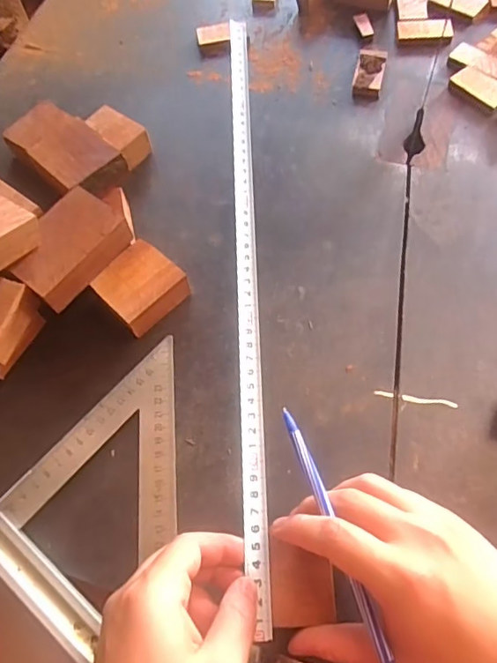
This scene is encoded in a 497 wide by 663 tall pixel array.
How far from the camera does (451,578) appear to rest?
0.842 feet

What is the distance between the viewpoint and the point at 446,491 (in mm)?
353

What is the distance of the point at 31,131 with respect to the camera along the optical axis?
490mm

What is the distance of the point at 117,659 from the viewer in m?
0.25

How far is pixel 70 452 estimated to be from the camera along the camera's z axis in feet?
1.23

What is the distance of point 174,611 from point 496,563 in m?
0.17

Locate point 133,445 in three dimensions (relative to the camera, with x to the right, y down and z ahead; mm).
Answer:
(-83, 82, 380)

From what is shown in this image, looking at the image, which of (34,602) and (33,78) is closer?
(34,602)

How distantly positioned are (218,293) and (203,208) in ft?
0.29

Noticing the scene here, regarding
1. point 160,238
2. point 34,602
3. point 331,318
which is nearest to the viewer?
point 34,602

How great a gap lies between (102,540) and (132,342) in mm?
145

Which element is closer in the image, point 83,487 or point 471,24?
point 83,487

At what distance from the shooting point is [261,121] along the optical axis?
1.703 feet

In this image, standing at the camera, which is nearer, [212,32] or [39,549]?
[39,549]

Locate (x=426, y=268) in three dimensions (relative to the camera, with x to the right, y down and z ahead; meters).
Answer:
(0.146, -0.052, 0.433)

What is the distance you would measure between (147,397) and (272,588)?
0.16m

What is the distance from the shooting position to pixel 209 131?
0.51m

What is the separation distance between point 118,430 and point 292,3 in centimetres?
50.6

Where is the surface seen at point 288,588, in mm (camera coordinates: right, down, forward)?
(23, 150, 310)

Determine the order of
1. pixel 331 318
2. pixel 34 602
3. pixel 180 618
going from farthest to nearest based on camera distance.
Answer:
pixel 331 318, pixel 34 602, pixel 180 618

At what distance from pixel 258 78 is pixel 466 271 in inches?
11.60

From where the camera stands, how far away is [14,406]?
1.341ft

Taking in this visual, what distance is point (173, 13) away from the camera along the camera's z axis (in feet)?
1.96
